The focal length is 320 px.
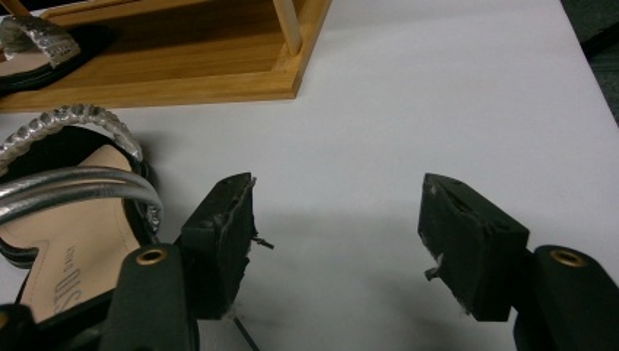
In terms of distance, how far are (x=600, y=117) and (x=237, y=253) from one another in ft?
0.571

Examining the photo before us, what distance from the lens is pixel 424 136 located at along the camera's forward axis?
165 millimetres

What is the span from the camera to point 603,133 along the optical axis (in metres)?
0.142

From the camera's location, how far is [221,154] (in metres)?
0.195

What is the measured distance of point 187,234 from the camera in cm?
6.8

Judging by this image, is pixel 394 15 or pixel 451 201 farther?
pixel 394 15

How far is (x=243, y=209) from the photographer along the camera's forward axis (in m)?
0.085

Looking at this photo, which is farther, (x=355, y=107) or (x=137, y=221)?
(x=355, y=107)

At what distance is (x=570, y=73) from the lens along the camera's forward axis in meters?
0.167

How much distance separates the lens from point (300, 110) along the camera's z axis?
203 mm

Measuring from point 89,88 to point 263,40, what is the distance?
15.9 centimetres

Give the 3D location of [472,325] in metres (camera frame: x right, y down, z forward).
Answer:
(0.057, 0.052, 0.110)

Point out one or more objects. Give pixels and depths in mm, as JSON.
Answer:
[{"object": "matching sandal", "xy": [66, 220], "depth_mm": 156}]

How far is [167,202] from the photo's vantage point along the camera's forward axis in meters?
0.182

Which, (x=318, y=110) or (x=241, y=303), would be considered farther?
(x=318, y=110)

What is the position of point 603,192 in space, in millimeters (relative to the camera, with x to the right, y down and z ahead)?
(118, 7, 126)

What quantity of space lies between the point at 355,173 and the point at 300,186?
0.029 meters

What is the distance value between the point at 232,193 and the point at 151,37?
0.317 meters
